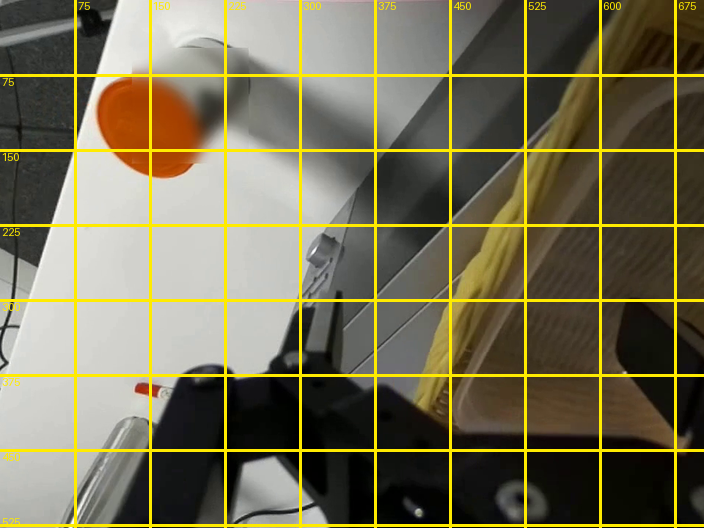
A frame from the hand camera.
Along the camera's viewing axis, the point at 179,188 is 0.555 m out.
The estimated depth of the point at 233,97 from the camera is 0.438 m.
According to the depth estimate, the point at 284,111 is 0.483 m from the camera.
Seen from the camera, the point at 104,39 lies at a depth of 1.400 m.
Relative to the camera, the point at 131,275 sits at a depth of 0.644 m.
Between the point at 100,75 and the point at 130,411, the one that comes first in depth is the point at 100,75.
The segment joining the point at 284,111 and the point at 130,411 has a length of 0.590 m.
